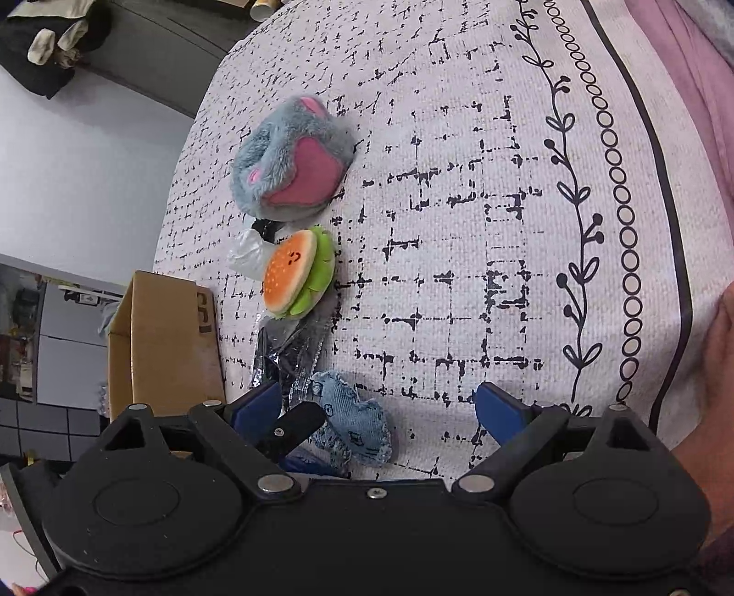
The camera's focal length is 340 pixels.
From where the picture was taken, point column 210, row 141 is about 447 mm away.
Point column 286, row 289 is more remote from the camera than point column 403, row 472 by 30 mm.
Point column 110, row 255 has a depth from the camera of 1098 mm.
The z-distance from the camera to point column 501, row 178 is 164 mm.
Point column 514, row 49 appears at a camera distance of 159 mm.
